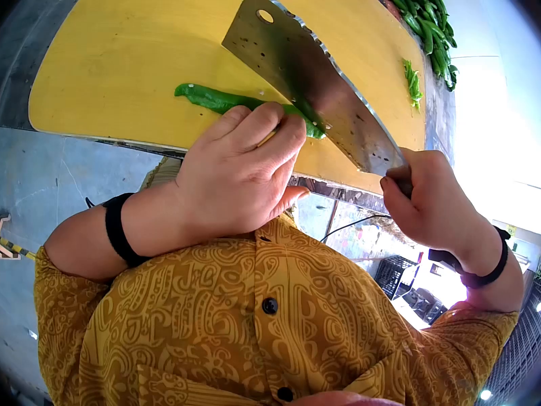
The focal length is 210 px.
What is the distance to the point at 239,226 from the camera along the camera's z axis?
164mm

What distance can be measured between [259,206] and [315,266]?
7.1 centimetres

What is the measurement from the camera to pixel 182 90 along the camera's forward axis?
137 mm

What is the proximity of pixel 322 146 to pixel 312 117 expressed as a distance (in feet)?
0.117

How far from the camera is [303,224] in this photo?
1210mm

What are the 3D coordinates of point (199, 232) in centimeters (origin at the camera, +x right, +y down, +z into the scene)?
(-5.6, 2.4, 15.8)

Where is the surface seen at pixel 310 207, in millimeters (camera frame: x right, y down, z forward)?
(230, 25, 1185)

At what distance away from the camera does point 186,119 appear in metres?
0.148

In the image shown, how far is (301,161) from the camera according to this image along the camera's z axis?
0.206 m

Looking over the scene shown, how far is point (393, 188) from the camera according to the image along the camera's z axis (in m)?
0.155

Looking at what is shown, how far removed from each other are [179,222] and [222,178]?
0.051m

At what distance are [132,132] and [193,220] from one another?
9.0 centimetres

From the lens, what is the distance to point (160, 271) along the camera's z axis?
130 millimetres

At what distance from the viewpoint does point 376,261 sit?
1.743 meters

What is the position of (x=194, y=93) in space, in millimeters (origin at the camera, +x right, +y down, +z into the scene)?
(-60, -88, 141)

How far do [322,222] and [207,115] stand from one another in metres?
1.179

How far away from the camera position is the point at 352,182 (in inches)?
9.57
